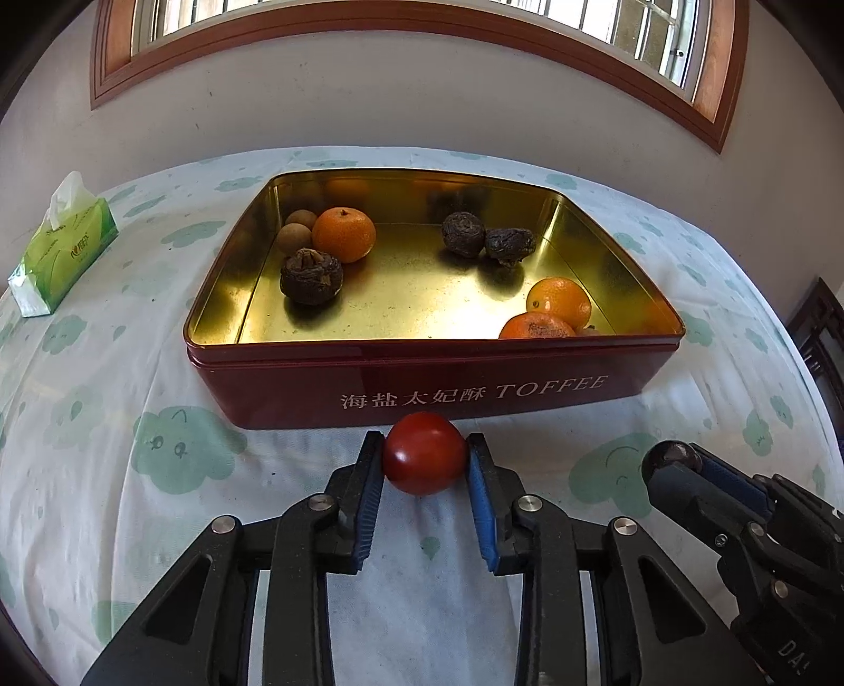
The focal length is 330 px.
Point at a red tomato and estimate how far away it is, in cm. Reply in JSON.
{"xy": [426, 453], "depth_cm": 10.6}
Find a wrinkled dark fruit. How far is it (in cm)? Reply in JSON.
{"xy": [312, 275], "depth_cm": 16.8}
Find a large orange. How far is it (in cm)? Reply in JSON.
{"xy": [344, 232], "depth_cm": 19.1}
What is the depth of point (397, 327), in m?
0.18
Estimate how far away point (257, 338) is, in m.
0.16
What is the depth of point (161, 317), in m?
0.16
